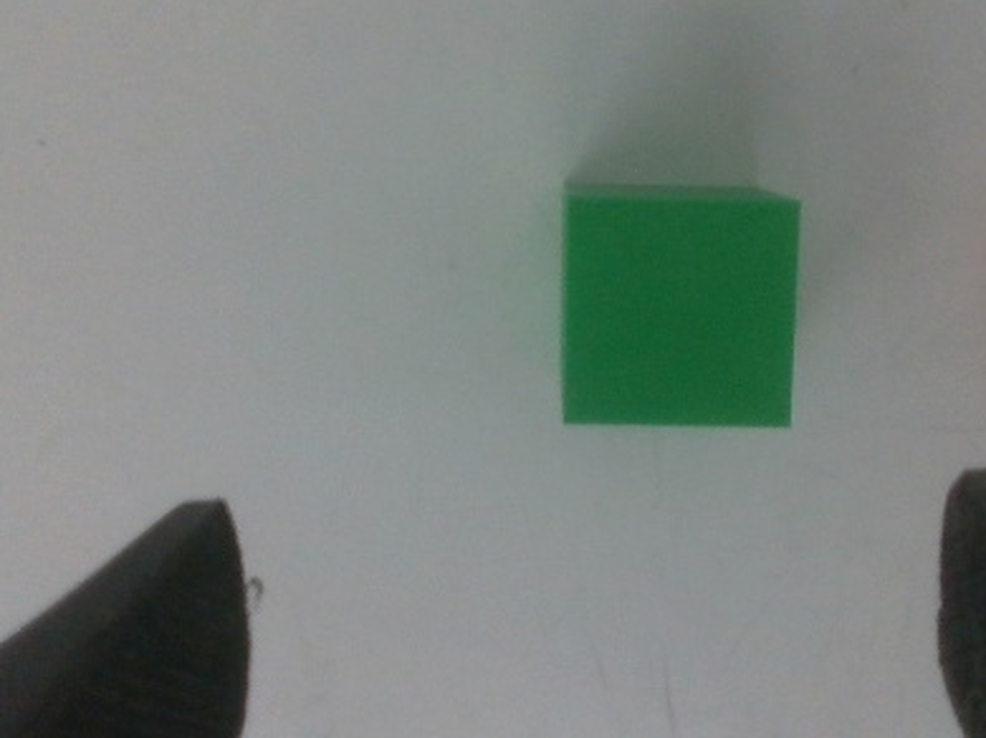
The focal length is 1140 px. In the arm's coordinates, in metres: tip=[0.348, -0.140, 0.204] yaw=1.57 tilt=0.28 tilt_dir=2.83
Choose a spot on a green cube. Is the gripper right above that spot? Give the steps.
Green cube: at (681, 254)
Where the gripper would land: (527, 340)
Offset right in the picture: about 0.031 m
Offset up in the picture: about 0.025 m
Picture right, in the arm's axes = (cos(yaw), sin(yaw)) = (cos(1.57), sin(1.57)) = (0.001, 1.000)
Picture up, in the arm's axes = (-sin(yaw), cos(yaw)) = (-1.000, 0.001)
Move = offset right * picture right + offset up * picture up = 0.031 * (0.001, 1.000) + 0.025 * (-1.000, 0.001) = (-0.025, 0.031) m
New position = tip + move = (0.348, -0.140) + (-0.025, 0.031) = (0.323, -0.109) m
Distance to move = sqrt((-0.025)^2 + 0.031^2) = 0.040 m
Lined up (within 0.02 m)? 0.040 >= 0.02, so no
